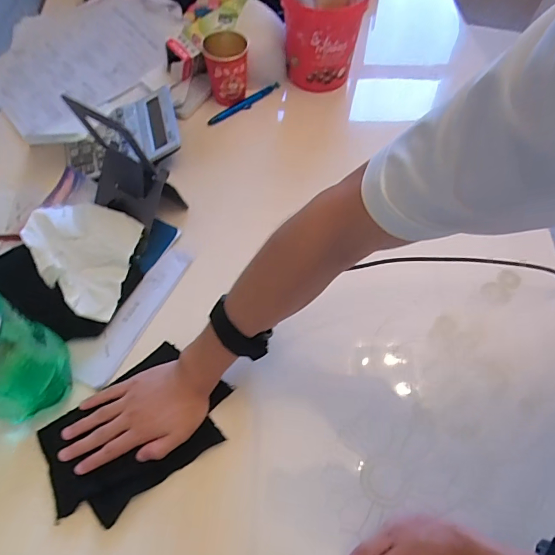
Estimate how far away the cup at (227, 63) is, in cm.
63.2
